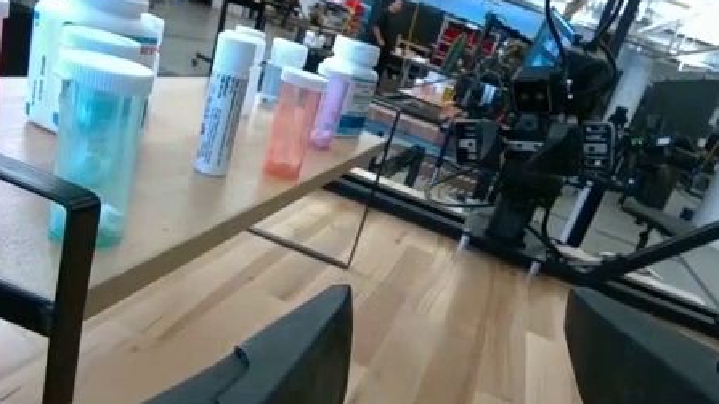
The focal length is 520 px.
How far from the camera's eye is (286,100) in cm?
29.9

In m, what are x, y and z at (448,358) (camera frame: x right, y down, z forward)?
(0.079, 0.139, 0.449)

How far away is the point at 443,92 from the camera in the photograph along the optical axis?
226.4 centimetres

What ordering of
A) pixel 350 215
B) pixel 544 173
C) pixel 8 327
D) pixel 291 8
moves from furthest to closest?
pixel 291 8 > pixel 350 215 > pixel 544 173 > pixel 8 327

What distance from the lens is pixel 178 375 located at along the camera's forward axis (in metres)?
0.35

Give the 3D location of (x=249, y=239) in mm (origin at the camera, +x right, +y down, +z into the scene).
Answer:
(-113, 40, 562)

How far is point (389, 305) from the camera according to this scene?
51.0 centimetres

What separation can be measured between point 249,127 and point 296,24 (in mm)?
4348

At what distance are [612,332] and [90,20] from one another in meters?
0.28

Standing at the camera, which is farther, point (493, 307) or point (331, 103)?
point (493, 307)

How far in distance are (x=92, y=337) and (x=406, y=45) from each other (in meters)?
4.12

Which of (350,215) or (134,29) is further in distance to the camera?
(350,215)

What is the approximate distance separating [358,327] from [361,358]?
43 millimetres

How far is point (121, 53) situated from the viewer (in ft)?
0.70

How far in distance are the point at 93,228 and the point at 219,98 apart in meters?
0.13

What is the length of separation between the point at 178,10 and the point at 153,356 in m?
5.09

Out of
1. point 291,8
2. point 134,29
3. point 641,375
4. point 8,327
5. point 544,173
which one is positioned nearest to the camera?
point 641,375

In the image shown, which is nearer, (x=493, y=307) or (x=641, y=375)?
(x=641, y=375)

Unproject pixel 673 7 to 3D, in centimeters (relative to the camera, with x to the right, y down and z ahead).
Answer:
(247.1, -154.4, 386.5)

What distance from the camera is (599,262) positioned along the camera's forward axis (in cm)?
71.1

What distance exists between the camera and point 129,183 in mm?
194

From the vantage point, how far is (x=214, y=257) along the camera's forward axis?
50.8 cm

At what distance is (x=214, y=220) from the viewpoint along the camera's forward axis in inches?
9.13
